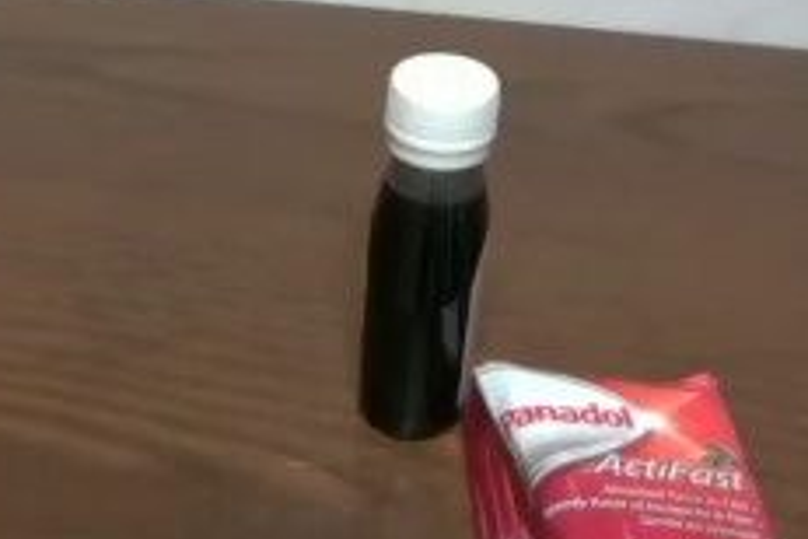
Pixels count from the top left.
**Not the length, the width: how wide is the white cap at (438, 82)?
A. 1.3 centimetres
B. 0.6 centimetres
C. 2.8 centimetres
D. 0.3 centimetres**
C

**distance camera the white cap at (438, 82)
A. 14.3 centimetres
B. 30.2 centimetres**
B

